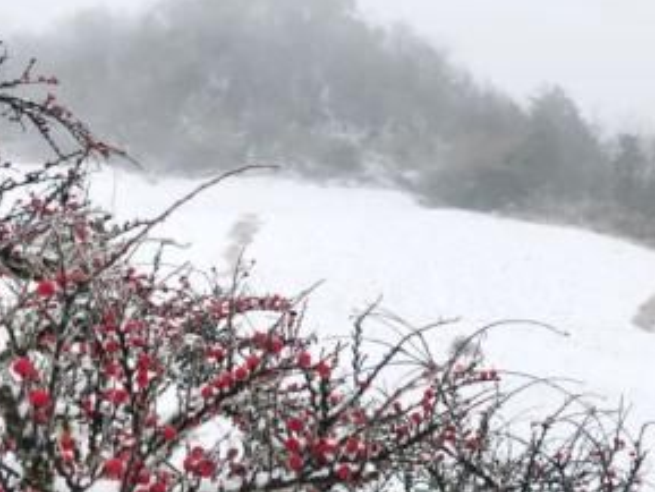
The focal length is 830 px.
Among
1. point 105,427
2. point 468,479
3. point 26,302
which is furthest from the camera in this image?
point 468,479

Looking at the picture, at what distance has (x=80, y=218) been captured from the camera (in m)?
2.75

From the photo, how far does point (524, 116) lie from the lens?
6218 centimetres

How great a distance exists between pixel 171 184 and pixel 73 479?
2015 inches

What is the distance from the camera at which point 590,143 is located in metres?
64.0

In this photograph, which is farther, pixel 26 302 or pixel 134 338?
pixel 134 338

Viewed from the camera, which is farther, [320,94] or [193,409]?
[320,94]

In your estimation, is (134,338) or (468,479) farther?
(468,479)

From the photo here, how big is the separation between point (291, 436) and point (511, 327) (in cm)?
2939

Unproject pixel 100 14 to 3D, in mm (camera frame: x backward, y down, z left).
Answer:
(-75605, -20638, 20137)

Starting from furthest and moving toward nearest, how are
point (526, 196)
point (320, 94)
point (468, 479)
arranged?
point (320, 94), point (526, 196), point (468, 479)

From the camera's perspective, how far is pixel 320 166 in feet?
193

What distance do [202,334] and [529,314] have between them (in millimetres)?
31953

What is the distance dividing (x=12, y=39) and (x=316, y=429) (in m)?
75.0

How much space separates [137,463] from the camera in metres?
2.36

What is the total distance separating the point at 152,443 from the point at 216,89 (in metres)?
66.8

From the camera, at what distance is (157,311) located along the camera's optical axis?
3.36 metres

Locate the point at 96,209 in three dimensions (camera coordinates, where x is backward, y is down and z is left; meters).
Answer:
(-3.82, -0.16, 1.04)

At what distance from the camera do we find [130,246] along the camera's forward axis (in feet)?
6.80

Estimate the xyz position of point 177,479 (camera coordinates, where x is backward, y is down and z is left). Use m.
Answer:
(-2.67, 0.74, 0.47)

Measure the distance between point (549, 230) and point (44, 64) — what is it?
43670mm

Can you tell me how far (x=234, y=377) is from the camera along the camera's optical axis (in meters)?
2.50

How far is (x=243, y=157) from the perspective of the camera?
60.2 m
